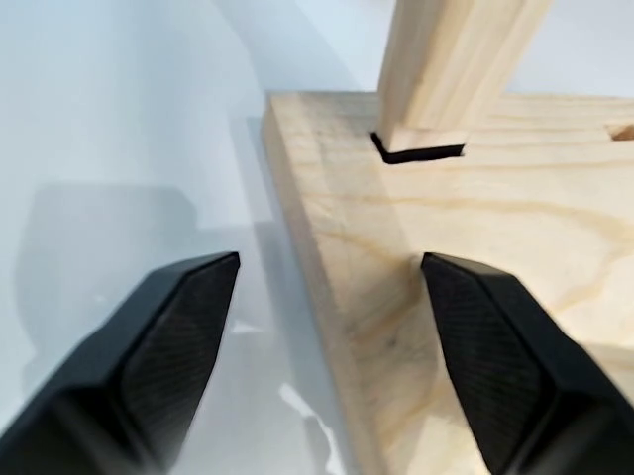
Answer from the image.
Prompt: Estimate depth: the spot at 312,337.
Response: 11.4 cm

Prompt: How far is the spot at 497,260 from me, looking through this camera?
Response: 11.0 cm

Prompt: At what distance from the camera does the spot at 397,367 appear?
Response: 8.8 cm

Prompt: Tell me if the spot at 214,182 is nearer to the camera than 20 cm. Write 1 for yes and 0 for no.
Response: 1

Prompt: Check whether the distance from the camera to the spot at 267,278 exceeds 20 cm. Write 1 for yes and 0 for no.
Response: 0

